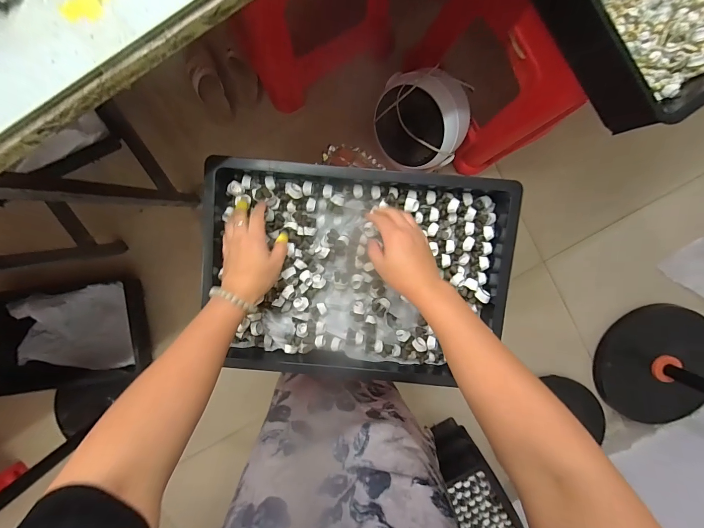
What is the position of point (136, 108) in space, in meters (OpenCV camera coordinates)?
(-0.606, -0.436, 0.918)

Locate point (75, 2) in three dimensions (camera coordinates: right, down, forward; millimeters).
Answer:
(-224, -212, 265)

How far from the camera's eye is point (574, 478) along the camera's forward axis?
23.9 centimetres

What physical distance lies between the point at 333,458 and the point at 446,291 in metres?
0.362

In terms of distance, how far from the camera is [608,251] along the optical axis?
1.155m

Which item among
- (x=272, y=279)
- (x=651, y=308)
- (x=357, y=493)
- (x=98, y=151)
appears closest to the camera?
(x=272, y=279)

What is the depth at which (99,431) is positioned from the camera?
263 mm

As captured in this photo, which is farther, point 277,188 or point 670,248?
point 670,248

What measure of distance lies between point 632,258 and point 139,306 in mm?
1694

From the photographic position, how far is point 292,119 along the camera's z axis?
3.388 feet

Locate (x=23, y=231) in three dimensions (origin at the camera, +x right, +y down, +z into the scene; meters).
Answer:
(-1.066, -0.107, 1.062)

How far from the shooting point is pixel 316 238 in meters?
0.519

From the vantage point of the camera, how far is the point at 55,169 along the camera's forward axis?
0.878 meters

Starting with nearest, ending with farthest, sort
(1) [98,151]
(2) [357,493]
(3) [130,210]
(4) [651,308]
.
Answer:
(2) [357,493] < (1) [98,151] < (3) [130,210] < (4) [651,308]

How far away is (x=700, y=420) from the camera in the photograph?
3.740ft

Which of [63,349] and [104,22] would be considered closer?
[104,22]

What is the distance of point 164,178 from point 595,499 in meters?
1.085

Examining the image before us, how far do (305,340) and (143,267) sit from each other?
3.028 feet

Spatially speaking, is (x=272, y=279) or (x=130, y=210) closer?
(x=272, y=279)

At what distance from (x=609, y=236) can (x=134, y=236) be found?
1.631m

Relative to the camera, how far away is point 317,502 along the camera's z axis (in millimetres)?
464

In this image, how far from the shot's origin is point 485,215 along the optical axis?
1.625 feet

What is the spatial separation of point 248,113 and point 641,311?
1515 mm
